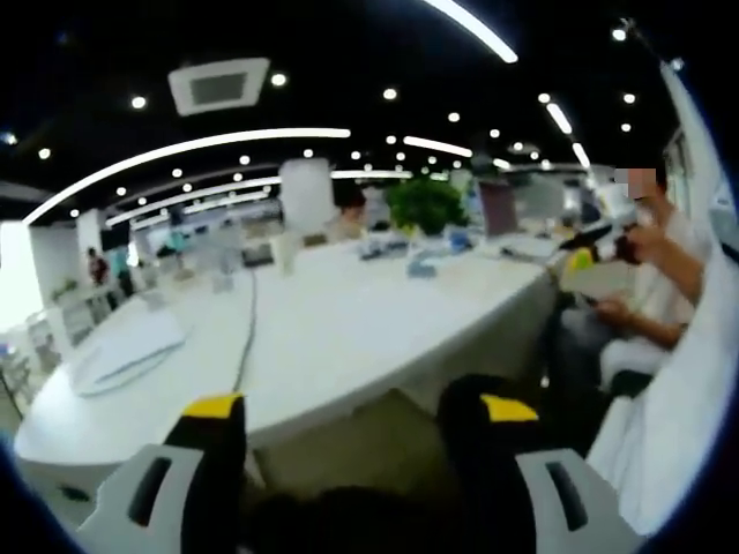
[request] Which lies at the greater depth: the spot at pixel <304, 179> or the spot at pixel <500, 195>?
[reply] spot at pixel <304, 179>
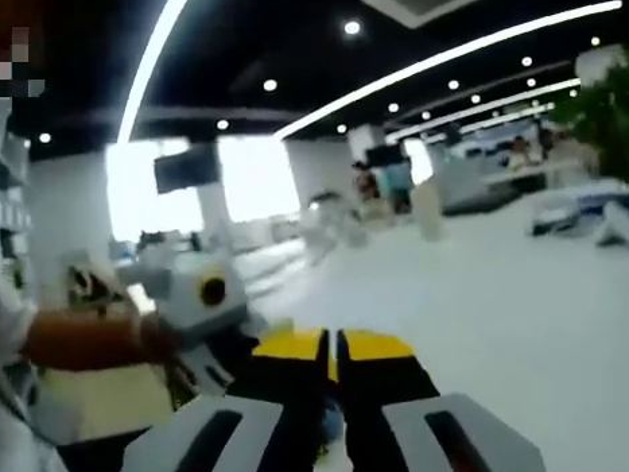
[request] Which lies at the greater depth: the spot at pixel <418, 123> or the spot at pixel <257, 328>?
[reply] spot at pixel <418, 123>
